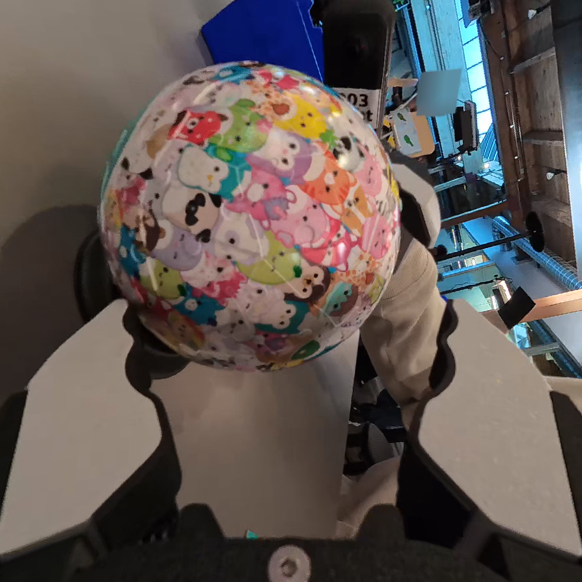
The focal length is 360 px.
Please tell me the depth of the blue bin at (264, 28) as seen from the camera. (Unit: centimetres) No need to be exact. 38
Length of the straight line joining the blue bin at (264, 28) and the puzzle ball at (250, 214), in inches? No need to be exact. 14
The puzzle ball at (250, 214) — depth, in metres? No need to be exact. 0.10
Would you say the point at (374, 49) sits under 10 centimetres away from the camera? No
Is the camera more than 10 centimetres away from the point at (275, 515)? Yes
